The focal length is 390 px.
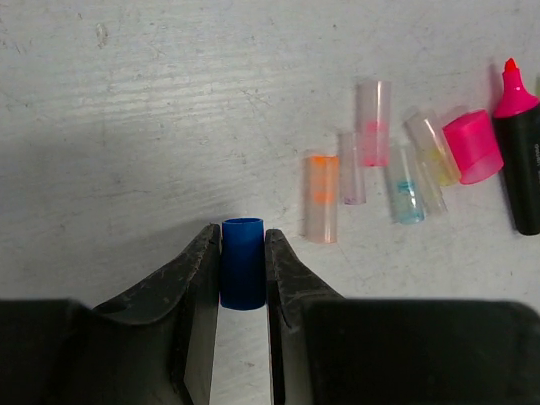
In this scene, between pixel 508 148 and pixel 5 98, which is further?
pixel 508 148

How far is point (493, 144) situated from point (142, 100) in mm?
172

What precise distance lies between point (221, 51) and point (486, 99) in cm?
14.8

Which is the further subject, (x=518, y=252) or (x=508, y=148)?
(x=518, y=252)

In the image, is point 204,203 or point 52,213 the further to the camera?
point 204,203

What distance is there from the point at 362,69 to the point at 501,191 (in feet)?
0.376

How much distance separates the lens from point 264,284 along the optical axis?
91mm

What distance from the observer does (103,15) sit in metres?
0.140

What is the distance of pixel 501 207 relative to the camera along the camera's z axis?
0.752 feet

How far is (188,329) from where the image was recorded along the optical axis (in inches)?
2.19

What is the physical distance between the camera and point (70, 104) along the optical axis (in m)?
0.140

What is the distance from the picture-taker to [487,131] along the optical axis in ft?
0.652

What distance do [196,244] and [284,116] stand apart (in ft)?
0.250

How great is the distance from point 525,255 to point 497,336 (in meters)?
0.250

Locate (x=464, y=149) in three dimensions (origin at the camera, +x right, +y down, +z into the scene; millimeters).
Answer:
(98, -27, 198)

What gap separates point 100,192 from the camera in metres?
0.148

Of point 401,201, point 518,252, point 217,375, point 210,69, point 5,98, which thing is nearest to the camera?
point 217,375

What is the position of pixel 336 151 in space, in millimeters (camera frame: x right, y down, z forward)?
(31, -24, 183)

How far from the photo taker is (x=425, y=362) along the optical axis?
0.104ft

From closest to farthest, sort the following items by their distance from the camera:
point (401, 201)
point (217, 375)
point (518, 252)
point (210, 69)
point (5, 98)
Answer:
point (217, 375) < point (5, 98) < point (210, 69) < point (401, 201) < point (518, 252)

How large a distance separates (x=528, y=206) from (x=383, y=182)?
0.093 m

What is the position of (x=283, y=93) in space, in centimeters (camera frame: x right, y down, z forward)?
(0.6, -4.7, 17.0)

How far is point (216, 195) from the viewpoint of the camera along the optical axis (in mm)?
165
